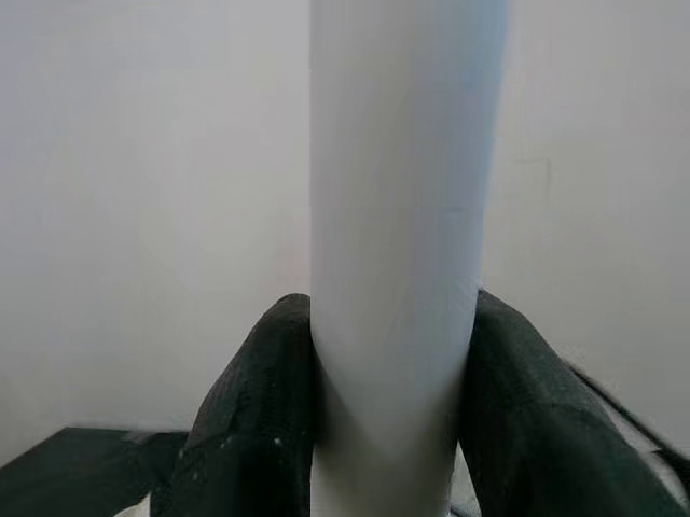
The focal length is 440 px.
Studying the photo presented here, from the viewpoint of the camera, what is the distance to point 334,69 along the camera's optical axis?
6.1 centimetres

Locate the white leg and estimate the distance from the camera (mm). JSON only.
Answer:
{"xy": [399, 270], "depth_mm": 64}

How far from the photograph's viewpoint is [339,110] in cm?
6.2

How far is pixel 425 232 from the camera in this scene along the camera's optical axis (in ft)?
0.206

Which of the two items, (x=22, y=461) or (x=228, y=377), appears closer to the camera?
(x=228, y=377)

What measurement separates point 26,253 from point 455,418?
91.5 cm

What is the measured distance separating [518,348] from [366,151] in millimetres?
38

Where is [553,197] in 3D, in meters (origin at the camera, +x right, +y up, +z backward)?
(0.257, 0.074, -0.549)

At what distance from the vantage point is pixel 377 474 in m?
0.075

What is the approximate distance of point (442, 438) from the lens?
76 millimetres

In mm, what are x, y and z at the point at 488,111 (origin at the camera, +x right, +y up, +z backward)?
(20, 20, -62)

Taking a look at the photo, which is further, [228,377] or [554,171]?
[554,171]

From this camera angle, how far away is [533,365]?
0.212 ft

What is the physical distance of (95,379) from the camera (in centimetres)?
80.8

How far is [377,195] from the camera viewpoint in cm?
6.2
